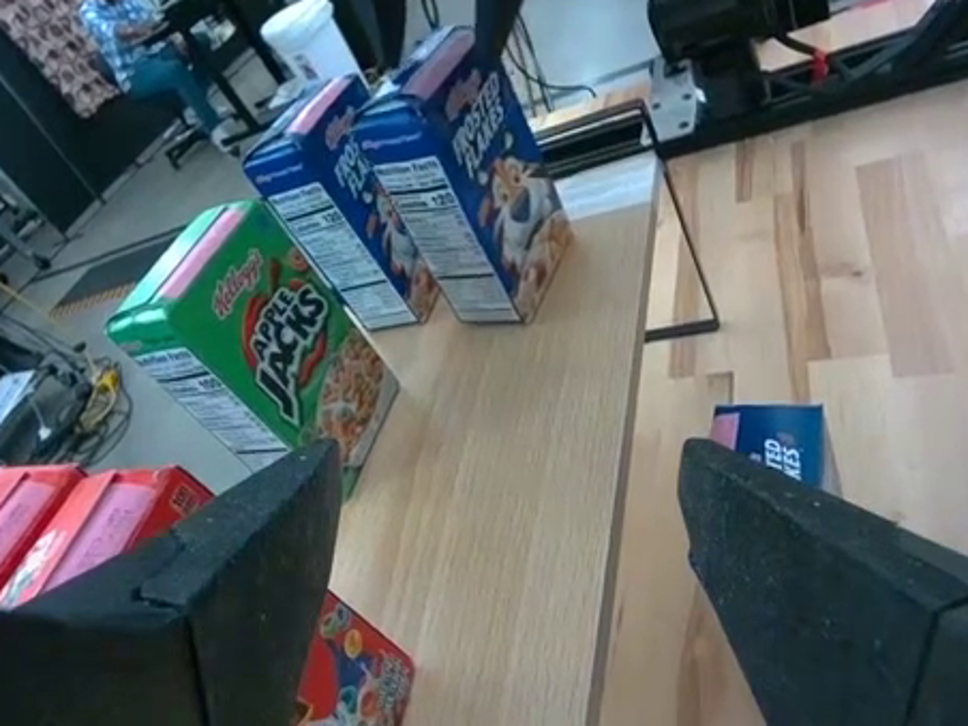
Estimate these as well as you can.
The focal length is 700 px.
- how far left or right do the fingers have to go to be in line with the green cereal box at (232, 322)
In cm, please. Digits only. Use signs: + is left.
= 9.6
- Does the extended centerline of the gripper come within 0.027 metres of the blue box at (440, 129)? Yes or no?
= no
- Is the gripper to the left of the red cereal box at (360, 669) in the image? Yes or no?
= no
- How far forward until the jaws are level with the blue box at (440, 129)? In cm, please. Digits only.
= 21.2
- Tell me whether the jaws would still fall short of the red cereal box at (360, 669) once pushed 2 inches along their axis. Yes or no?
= yes
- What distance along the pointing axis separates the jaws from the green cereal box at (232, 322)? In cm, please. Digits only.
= 16.4
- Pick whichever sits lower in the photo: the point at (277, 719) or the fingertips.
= the point at (277, 719)
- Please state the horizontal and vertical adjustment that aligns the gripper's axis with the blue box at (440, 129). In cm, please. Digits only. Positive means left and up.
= [1.5, 4.2]
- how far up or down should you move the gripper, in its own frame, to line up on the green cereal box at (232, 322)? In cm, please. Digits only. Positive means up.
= -2.9
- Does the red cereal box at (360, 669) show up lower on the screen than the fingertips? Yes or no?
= yes
